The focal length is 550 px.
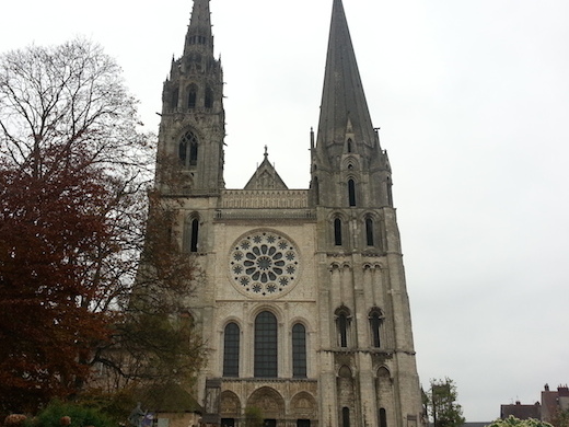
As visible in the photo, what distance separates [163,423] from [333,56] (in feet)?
98.4

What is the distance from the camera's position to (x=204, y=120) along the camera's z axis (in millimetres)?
35070

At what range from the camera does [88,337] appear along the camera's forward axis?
11012 millimetres

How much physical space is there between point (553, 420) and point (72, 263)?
4777cm

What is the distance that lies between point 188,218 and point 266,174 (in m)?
5.75

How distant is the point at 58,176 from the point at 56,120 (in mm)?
2615

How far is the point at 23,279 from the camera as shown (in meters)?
9.92

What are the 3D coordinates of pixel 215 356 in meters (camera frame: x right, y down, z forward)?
(-3.66, 7.52, 28.61)

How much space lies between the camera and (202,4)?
4175cm

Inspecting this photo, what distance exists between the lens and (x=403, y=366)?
28.5 metres

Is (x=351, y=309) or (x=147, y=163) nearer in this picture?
(x=147, y=163)

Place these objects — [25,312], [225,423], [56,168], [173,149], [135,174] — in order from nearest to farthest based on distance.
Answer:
[25,312] → [56,168] → [135,174] → [225,423] → [173,149]

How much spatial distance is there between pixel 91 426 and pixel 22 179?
532 centimetres

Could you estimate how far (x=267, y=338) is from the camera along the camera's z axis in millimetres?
29846

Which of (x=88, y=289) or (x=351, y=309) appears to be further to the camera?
(x=351, y=309)

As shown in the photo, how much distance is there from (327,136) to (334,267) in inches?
373

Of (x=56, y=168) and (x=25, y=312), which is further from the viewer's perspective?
(x=56, y=168)

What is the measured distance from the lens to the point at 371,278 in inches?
1221

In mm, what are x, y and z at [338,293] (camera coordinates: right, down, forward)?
(3004, 4466, 30442)

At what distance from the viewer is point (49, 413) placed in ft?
27.1

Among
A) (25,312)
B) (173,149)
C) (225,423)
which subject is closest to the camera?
(25,312)

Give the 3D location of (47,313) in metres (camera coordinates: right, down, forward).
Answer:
(-4.38, 1.85, 9.93)

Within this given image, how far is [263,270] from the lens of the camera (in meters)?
31.4
